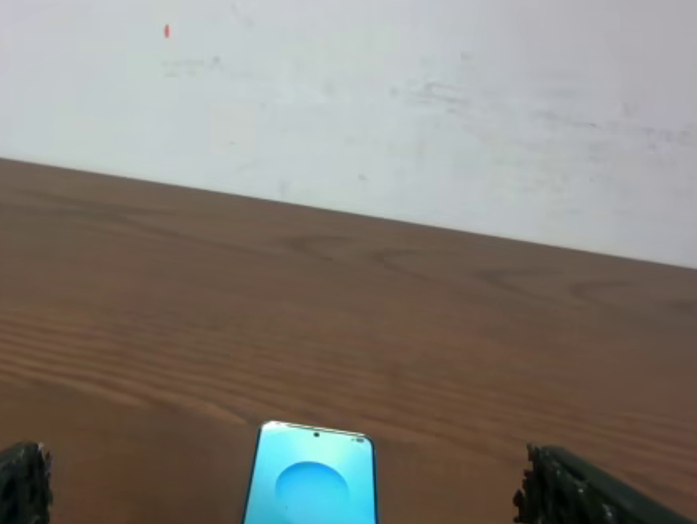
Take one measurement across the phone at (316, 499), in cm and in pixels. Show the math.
True span: about 6.7 cm
Endpoints: (248, 499), (374, 499)
Span in the image = 374 - 248 = 126 px
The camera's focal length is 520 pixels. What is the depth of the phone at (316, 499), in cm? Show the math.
Distance = focal length * true span / span in the image = 520 * 6.7 / 126 = 27.7 cm
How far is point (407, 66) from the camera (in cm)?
53.0
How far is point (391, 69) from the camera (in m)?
0.53
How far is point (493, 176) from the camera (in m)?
0.58
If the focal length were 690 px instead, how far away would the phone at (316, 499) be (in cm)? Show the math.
Distance = focal length * true span / span in the image = 690 * 6.7 / 126 = 36.7 cm
